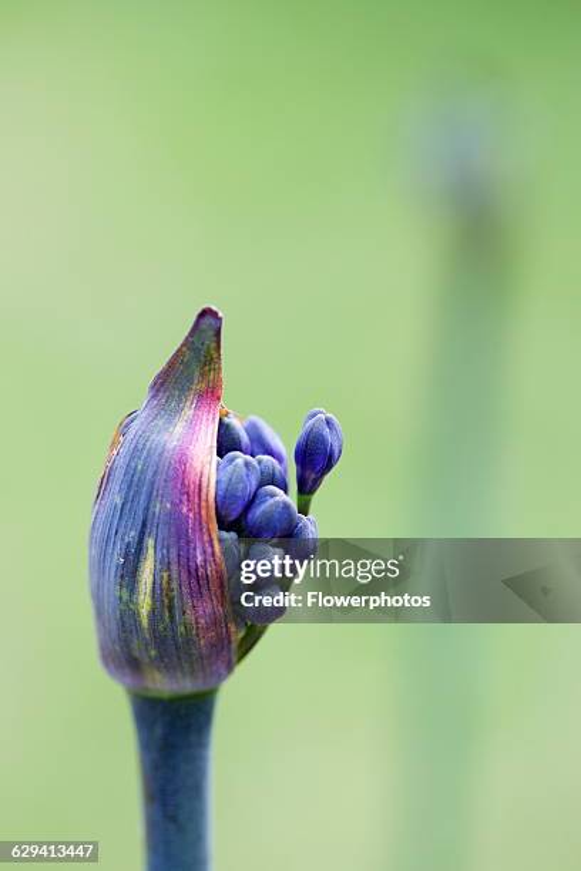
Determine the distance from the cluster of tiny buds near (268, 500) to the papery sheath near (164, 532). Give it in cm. 1.5 cm
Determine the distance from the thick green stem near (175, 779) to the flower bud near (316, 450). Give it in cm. 4.8 cm
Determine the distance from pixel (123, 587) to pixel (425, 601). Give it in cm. 6.1 cm
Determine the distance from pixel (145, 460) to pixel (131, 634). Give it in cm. 2.3 cm
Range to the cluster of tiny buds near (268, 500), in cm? 25.7 cm
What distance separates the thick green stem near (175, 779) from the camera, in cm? 26.1 cm
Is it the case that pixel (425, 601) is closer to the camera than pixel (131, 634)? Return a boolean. false
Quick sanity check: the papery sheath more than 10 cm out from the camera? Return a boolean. true
